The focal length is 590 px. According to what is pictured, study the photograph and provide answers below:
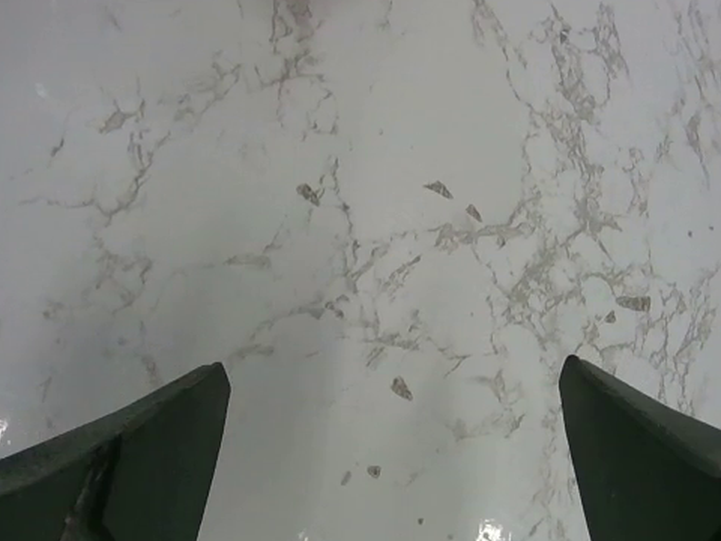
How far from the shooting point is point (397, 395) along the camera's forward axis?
229mm

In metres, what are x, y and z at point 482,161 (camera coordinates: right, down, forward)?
(0.059, -0.052, 0.280)

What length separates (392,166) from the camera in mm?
258

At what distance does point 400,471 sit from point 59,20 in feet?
0.666

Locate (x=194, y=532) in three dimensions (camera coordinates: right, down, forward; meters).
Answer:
(-0.036, 0.056, 0.125)

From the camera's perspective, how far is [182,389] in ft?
0.401

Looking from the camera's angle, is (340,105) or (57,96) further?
(340,105)

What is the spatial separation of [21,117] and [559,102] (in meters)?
0.249

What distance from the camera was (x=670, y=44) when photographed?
1.233 ft

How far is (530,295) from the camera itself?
27.1 centimetres

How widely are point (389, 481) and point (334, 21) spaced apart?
19.6 cm

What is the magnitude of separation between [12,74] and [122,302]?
0.274 feet

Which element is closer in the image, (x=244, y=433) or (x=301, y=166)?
(x=244, y=433)

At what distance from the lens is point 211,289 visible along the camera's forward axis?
0.211m

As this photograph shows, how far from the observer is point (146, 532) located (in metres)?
0.102

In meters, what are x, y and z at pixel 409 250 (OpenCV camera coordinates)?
(0.021, -0.008, 0.250)

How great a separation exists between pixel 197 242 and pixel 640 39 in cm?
30.6

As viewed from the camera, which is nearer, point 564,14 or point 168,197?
point 168,197

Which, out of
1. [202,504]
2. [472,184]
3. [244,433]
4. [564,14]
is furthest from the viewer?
[564,14]

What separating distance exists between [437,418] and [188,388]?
5.26 inches

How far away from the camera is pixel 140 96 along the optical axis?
0.219 m

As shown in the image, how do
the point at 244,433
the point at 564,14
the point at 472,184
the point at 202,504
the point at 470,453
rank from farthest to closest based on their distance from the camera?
the point at 564,14 > the point at 472,184 > the point at 470,453 > the point at 244,433 > the point at 202,504

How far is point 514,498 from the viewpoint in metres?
0.239
